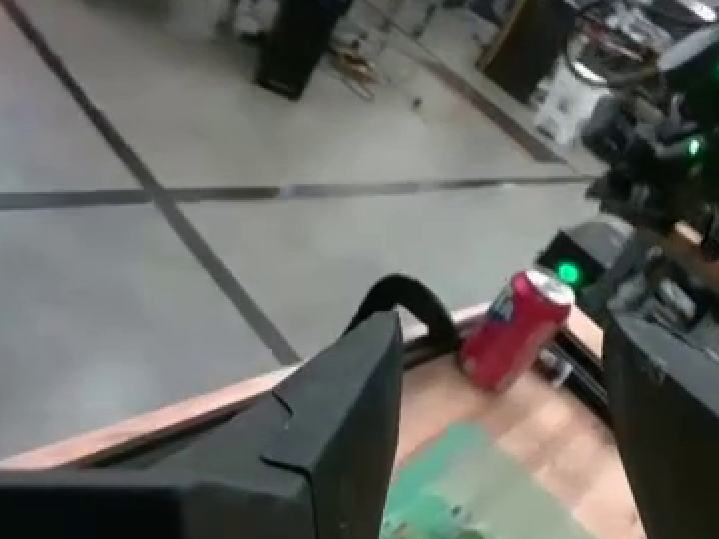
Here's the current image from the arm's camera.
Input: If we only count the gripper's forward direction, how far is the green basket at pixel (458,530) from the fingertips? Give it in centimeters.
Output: 26.8
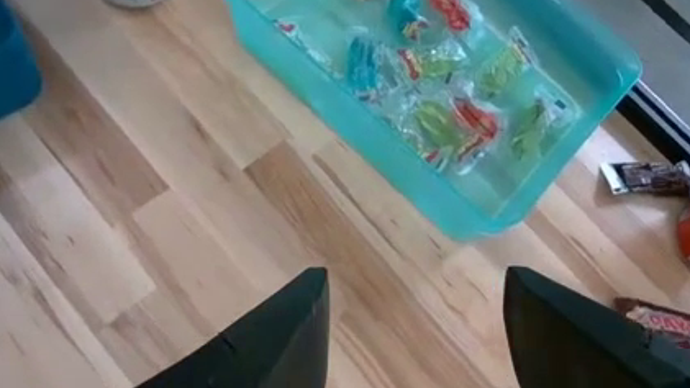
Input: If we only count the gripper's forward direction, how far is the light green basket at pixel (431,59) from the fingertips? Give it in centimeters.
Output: 32.8
